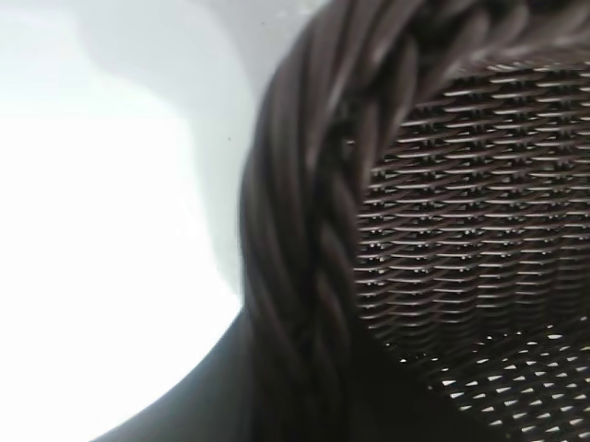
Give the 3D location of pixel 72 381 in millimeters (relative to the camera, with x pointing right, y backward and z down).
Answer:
(-84, -180, 67)

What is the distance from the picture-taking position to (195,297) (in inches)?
7.12

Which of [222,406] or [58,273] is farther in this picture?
[58,273]

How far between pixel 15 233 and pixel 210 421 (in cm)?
12.7

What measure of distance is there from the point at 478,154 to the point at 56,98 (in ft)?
0.497

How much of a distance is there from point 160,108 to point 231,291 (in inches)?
2.93

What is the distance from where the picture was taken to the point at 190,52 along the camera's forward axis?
15.2 cm

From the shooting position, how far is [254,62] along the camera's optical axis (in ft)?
0.515

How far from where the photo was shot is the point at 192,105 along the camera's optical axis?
0.157 metres

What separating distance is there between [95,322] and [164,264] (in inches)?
1.33

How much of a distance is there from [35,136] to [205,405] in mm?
119

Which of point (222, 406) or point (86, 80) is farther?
point (86, 80)

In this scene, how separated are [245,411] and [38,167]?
12.3cm

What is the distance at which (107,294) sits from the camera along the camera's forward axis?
0.566 ft

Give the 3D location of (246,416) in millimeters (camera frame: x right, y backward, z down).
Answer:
(-6, -63, 28)

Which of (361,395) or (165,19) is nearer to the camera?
(361,395)

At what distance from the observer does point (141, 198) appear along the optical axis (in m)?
0.163

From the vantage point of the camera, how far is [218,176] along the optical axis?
16.6 centimetres

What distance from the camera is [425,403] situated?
0.223 ft

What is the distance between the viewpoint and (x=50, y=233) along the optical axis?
16.0cm

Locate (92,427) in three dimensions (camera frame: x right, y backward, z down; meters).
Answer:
(-0.080, -0.188, 0.089)
